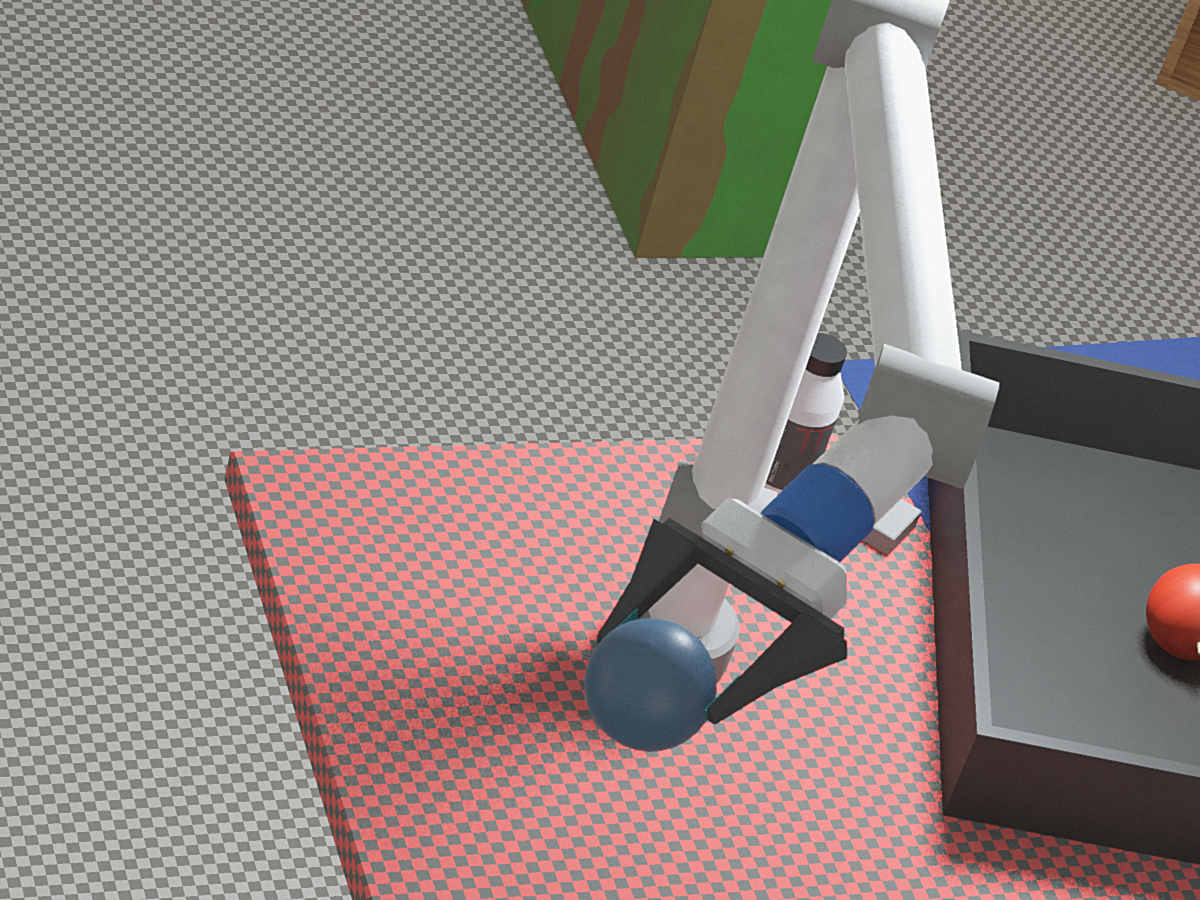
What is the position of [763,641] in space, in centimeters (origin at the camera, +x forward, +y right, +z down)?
(235.8, 10.7, 12.5)

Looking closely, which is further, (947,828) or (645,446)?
(645,446)

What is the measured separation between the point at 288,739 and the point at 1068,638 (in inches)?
40.55

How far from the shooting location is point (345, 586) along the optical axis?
2307 millimetres

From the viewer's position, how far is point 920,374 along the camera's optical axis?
1.892 m

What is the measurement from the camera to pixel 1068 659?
2.408 m

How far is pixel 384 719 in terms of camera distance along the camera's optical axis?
222.7 cm

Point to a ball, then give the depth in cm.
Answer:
(650, 684), 177.8 cm

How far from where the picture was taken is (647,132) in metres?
3.853

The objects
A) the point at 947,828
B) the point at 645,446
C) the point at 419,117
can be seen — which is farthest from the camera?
the point at 419,117

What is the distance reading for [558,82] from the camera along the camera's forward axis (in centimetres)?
410.4

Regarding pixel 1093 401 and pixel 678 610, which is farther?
pixel 1093 401

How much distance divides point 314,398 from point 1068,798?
149.3 centimetres

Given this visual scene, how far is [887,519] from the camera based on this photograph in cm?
245.2

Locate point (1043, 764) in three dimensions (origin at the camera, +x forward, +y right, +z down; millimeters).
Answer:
(2241, 275, 195)

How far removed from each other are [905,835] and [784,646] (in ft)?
1.555

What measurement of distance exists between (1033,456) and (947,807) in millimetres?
376

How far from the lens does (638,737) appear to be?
5.872ft
